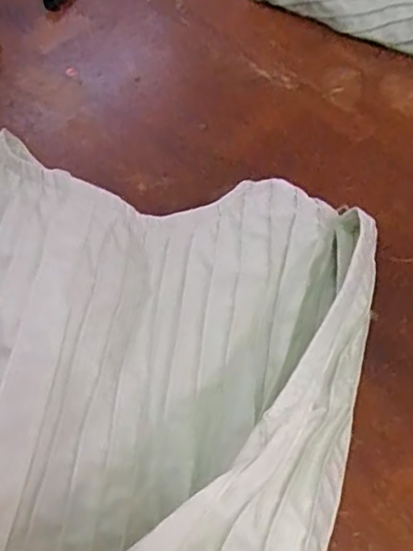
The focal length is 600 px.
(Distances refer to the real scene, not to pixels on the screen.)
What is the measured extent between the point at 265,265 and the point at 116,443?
0.426 ft

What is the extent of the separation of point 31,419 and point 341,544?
6.09 inches

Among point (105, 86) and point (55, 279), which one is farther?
point (105, 86)

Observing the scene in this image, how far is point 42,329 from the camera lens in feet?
0.918

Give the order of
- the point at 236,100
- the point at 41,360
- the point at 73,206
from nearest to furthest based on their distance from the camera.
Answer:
the point at 41,360 → the point at 73,206 → the point at 236,100

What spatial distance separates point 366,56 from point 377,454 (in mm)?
325

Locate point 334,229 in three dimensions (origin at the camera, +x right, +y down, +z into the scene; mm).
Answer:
(75, -27, 360)

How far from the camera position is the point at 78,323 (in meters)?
0.287

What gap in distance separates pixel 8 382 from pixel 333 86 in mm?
328

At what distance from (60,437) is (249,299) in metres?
0.126

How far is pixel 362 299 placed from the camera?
12.59 inches

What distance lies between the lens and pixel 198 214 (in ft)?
1.152

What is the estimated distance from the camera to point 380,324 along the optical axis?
344 mm

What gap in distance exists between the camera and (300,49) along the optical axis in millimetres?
487

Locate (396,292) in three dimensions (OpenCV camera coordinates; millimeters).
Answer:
(111, 10, 358)

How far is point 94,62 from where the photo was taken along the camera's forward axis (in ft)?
1.552

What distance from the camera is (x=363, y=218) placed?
0.349 metres

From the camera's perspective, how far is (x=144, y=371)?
300 millimetres

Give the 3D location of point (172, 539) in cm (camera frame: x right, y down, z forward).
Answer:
(-1.2, 9.1, 20.5)

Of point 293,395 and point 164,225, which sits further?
point 164,225

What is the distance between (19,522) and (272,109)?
1.083 ft

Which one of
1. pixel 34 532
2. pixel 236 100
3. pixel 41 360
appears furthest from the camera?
pixel 236 100

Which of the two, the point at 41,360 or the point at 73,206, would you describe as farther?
the point at 73,206
